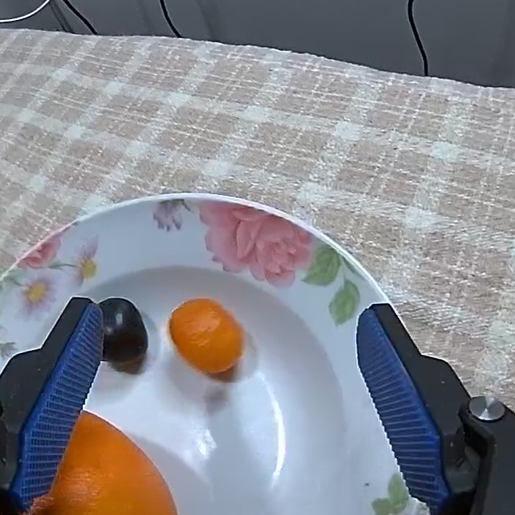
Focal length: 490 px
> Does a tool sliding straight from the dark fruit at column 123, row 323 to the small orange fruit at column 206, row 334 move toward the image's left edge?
no
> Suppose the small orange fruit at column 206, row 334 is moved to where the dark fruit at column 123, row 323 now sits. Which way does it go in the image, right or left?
left
